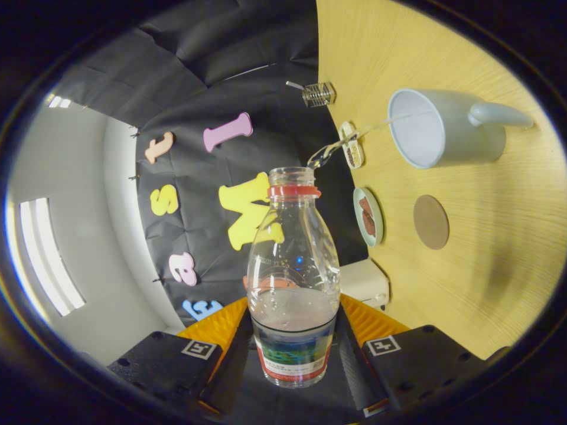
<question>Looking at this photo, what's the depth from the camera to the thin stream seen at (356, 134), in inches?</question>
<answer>19.2 inches.</answer>
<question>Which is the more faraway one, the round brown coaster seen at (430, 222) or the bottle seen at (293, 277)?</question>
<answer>The round brown coaster.</answer>
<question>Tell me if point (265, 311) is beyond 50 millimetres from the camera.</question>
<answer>Yes.</answer>
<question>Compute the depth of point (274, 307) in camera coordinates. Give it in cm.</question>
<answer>9.4 centimetres.</answer>
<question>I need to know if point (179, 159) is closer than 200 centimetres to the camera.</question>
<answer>Yes.</answer>
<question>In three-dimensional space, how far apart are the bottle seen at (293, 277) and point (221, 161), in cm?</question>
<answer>96.5 centimetres.</answer>
